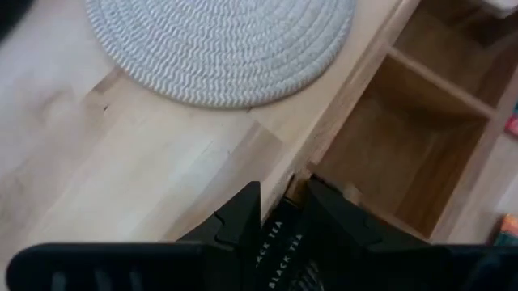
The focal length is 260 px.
What distance is the round white woven disc from the robot's fingertips?
A) 4.5in B) 6.5in
-> A)
